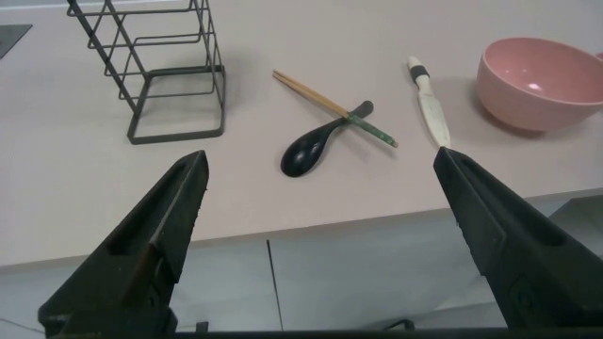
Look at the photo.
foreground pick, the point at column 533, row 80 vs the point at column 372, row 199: the point at column 372, row 199
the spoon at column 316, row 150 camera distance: 347 millimetres
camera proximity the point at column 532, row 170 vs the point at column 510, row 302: the point at column 510, row 302
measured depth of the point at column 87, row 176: 352 millimetres
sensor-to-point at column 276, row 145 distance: 382 millimetres
